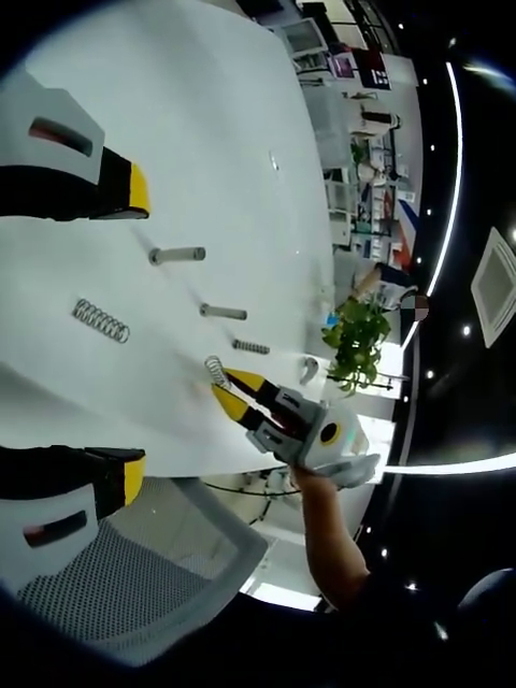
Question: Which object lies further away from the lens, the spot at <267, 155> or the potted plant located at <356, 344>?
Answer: The potted plant located at <356, 344>

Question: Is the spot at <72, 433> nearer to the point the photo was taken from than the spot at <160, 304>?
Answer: Yes

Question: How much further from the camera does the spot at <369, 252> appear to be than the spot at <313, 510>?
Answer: 413.4 cm

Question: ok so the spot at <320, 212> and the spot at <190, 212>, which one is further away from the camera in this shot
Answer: The spot at <320, 212>

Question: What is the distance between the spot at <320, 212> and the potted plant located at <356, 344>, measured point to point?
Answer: 58.0 cm

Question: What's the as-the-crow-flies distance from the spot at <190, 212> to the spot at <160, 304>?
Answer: 10.8 cm

